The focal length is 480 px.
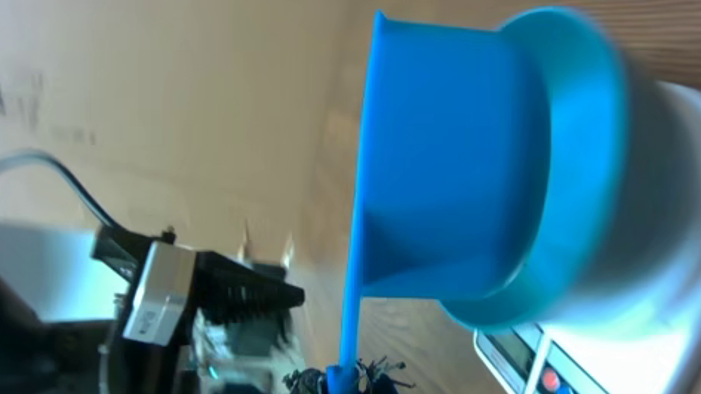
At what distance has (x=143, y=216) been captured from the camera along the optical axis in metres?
1.02

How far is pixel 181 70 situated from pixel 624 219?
894 millimetres

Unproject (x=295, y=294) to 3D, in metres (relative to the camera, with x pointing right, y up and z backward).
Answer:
(-0.041, -0.073, -0.360)

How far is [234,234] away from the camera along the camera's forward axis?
42.88 inches

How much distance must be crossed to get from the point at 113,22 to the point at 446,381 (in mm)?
816

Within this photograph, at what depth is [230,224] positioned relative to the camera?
1.08 metres

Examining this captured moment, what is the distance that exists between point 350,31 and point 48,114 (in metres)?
0.59

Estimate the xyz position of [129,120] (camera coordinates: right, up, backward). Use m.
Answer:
(-0.424, 0.146, -0.935)

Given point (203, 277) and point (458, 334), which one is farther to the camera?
point (458, 334)

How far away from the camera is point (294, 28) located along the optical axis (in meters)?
0.96

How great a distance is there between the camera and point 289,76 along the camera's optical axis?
3.252ft

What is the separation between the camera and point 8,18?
82.3 cm

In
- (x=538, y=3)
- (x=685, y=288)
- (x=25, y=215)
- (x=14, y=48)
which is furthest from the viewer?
(x=25, y=215)

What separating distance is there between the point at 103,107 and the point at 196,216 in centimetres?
28.5

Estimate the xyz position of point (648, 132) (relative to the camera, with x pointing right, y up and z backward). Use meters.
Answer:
(0.111, 0.024, -0.178)

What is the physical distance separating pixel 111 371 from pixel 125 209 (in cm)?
82.3

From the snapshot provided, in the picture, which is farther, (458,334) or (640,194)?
(458,334)

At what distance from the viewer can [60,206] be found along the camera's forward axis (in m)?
0.92

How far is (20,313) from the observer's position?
10.14 inches

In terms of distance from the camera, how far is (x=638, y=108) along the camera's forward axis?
0.18 metres

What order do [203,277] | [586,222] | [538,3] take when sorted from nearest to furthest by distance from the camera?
[586,222] → [203,277] → [538,3]

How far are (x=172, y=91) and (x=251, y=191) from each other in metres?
0.26

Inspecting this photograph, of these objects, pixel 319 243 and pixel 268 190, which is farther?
pixel 268 190
